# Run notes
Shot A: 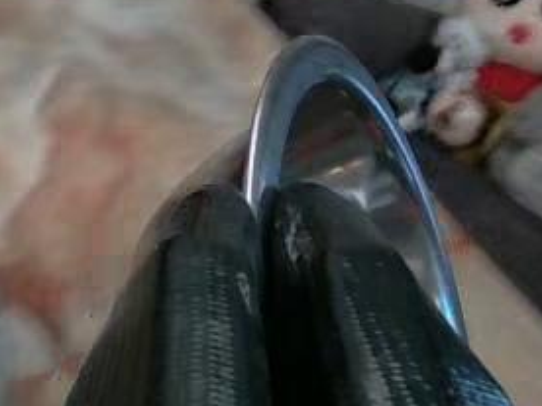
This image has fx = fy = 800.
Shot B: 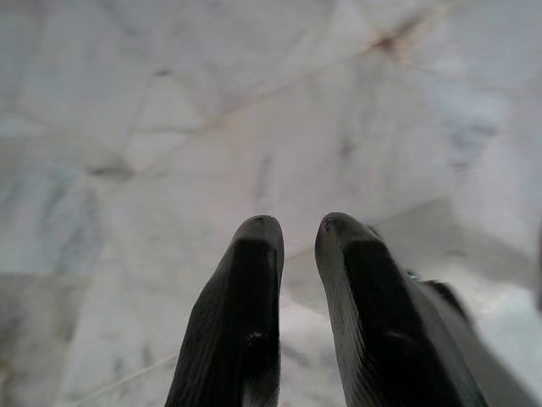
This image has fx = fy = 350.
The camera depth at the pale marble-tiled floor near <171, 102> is 81.4 cm.
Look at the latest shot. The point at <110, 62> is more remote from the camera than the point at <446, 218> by 19.9 cm.
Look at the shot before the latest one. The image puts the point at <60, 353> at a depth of 26.5 cm.
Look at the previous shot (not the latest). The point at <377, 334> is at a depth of 6.8 cm.
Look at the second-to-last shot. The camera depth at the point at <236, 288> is 7.2 cm.
